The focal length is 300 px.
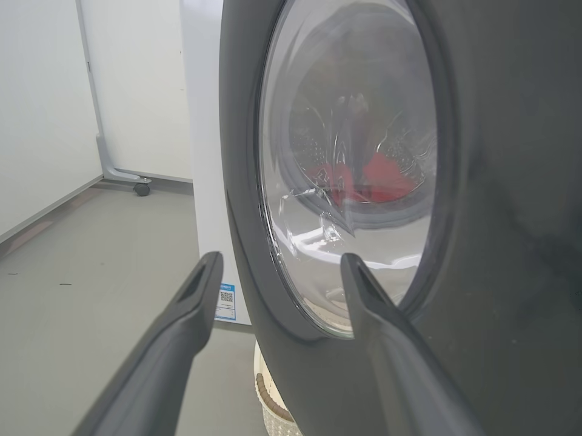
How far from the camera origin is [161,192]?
1.260m

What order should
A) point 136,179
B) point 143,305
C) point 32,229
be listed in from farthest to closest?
1. point 136,179
2. point 32,229
3. point 143,305

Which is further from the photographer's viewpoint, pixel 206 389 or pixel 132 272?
pixel 132 272

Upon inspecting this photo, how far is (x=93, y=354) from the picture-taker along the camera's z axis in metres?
0.560

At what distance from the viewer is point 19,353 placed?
0.538 m

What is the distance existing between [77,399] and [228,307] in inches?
11.87

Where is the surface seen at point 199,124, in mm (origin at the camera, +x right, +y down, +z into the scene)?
(-137, -138, 443)

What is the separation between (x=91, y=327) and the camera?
24.21 inches

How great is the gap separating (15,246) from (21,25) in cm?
61.7

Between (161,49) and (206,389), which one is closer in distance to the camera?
(206,389)

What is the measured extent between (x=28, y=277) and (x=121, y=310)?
303mm

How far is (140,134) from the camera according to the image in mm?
1129

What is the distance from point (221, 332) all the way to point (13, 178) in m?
0.725

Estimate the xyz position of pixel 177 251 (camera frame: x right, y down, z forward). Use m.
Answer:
(-0.349, 0.106, 0.895)

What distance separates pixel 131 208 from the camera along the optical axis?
112.2cm

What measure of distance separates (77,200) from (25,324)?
2.205 feet

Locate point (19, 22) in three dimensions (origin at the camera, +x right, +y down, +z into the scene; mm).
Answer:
(-710, -518, 741)

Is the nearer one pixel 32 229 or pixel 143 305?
pixel 143 305

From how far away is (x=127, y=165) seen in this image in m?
1.201

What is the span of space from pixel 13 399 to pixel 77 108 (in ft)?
3.041

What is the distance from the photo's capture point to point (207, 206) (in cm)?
50.6

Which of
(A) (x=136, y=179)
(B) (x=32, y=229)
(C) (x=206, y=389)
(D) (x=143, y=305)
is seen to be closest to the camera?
(C) (x=206, y=389)

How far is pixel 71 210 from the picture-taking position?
1066mm
